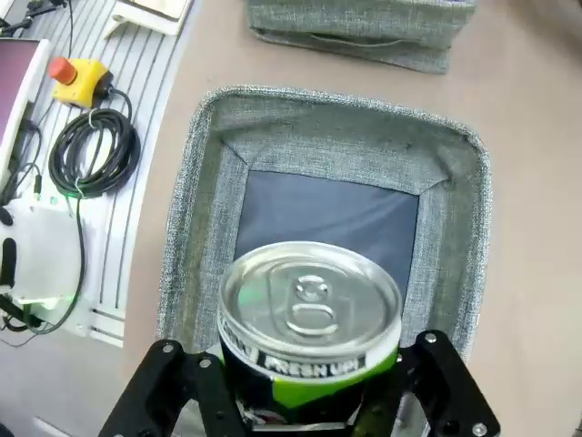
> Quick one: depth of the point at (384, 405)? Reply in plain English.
Around 8 cm.
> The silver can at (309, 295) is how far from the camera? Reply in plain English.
Looks like 11 cm.
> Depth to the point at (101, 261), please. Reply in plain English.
44 cm from the camera.
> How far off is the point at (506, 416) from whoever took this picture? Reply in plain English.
Estimated at 27 cm.
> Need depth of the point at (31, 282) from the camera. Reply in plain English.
Roughly 33 cm.
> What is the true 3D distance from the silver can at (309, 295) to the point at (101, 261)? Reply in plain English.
Best guess: 44 cm.
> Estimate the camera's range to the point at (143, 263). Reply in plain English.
Its depth is about 30 cm.
